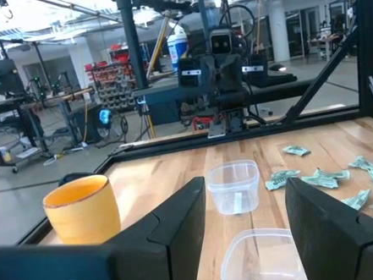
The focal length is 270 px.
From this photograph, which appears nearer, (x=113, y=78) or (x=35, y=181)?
(x=35, y=181)

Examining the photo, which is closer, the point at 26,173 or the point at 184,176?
the point at 184,176

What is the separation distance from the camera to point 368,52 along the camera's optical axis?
26.36 inches

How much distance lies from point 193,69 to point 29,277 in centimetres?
67.8

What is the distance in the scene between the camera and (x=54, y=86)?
15.324ft

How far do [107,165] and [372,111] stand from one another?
0.77 m

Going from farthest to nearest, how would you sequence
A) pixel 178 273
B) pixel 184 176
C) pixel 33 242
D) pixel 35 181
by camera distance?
pixel 35 181, pixel 184 176, pixel 33 242, pixel 178 273

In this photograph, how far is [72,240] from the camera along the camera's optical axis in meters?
0.39

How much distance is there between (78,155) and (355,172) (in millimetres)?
3571

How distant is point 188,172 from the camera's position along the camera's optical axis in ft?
2.15

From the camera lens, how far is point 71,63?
4.71m

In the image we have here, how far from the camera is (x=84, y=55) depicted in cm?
472.7

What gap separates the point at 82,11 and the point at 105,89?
124.5cm

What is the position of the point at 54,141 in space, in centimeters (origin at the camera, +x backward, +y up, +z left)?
(-449.6, -2.7, 201.2)

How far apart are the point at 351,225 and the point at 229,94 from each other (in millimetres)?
671

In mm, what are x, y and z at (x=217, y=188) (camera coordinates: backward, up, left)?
(-452, -82, -53)

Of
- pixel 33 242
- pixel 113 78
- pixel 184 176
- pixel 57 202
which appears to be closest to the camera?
pixel 57 202

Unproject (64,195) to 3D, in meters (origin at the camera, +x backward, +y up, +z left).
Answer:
(-0.406, -0.078, 0.169)

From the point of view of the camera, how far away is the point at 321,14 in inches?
156.65

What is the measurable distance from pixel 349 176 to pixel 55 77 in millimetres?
4942

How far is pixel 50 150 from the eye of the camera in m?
4.22

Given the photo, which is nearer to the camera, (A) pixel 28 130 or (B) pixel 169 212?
(B) pixel 169 212

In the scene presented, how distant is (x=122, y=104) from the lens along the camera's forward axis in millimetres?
4479
